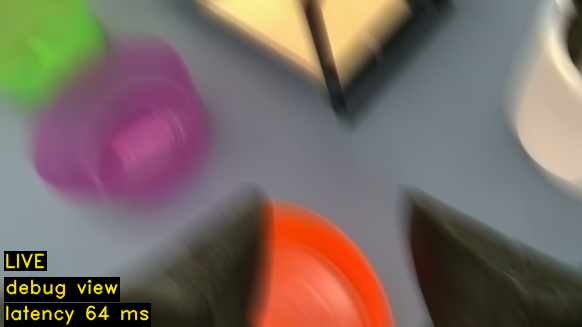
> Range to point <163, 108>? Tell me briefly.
Maybe 309 mm.
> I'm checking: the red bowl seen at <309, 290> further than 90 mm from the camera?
Yes
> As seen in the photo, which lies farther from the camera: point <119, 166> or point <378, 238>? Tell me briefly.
Point <119, 166>, I'd say.
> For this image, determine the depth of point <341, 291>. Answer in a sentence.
The camera is 216 mm from point <341, 291>.
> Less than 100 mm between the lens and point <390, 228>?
No
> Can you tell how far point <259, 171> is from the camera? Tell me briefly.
Roughly 269 mm.
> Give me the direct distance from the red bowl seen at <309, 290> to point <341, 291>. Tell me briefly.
Close to 17 mm.
